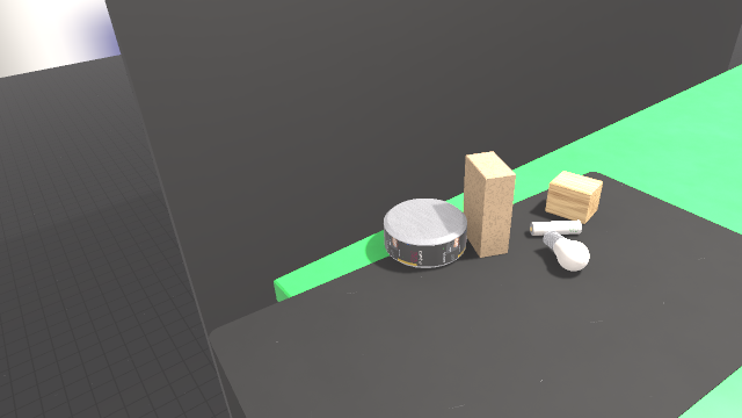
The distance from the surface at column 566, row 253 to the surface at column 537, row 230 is 61 mm.
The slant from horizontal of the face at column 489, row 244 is 90°.
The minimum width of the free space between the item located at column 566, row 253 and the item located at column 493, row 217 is 35 mm.
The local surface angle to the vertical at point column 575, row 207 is 0°.
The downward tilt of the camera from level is 31°.
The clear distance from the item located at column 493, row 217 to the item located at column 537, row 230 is 36 mm.
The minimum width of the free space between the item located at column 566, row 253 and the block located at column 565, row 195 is 56 mm.
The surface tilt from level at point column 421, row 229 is 0°.
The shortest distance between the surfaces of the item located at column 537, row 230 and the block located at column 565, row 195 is 13 mm.
